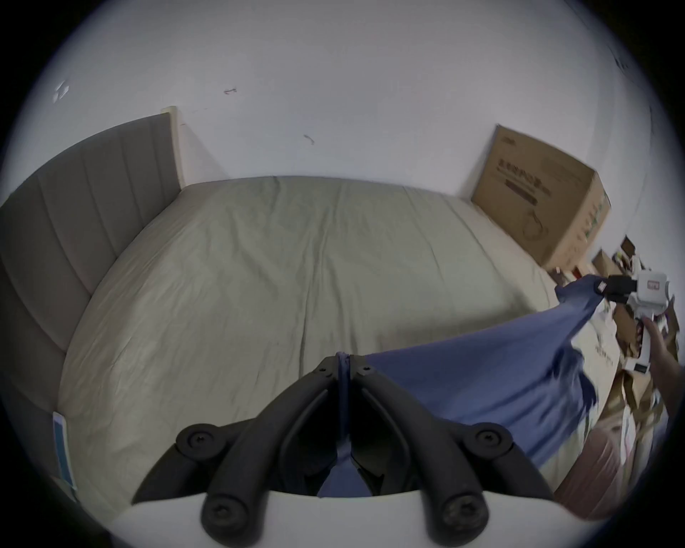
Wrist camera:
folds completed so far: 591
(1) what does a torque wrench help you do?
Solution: it lets you tighten a bolt or nut to a specific amount of turning force.
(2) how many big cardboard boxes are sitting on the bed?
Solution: one
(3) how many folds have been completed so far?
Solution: 591 folds
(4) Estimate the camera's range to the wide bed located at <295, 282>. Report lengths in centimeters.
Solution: 35.5 cm
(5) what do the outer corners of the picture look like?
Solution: dark, nearly black
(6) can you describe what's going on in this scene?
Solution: a dark gripper in the foreground is holding one part of a blue cloth over a bed with a pale fitted sheet. another gripper device, on the right near a person's hand, holds the cloth's other end. there's a padded grey headboard on the left, a cardboard box on the right and a plain white wall behind.
